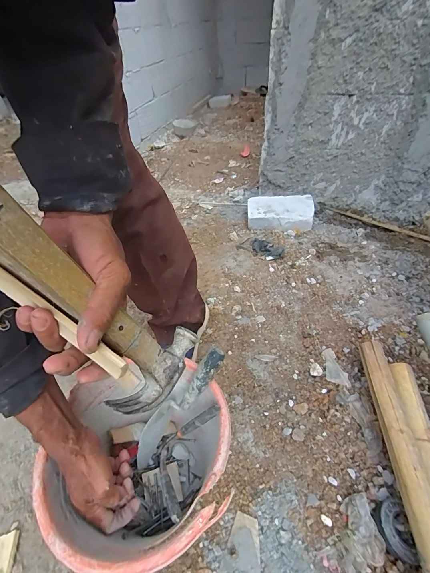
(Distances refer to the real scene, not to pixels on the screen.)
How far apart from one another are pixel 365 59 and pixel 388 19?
105 millimetres

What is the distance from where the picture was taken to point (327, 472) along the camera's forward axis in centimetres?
53.6

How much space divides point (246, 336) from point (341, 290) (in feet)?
1.154

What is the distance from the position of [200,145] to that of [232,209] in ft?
2.918

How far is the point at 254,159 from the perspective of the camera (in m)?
1.772

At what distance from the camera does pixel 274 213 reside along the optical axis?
1.179 m

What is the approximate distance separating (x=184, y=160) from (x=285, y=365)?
155.9 centimetres

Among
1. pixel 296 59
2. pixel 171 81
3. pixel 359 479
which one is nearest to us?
pixel 359 479

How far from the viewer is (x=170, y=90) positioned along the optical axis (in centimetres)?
224.1

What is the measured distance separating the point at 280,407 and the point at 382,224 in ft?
3.121

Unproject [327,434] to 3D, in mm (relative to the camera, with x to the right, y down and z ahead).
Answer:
(232, 306, 581)

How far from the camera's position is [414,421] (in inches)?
21.31

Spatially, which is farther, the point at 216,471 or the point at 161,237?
the point at 161,237

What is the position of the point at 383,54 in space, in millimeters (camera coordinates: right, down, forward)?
(566, -782, 948)

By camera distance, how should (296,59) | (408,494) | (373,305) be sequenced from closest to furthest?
1. (408,494)
2. (373,305)
3. (296,59)

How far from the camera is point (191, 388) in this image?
47.1cm

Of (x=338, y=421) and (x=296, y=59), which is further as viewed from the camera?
(x=296, y=59)

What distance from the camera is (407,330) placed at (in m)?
0.750

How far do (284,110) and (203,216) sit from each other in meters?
0.553

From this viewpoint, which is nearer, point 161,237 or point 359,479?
point 161,237

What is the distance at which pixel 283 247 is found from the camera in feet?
3.517

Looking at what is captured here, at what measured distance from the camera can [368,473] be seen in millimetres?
525

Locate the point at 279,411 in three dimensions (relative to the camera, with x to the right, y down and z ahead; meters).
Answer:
(0.140, 0.273, 0.615)
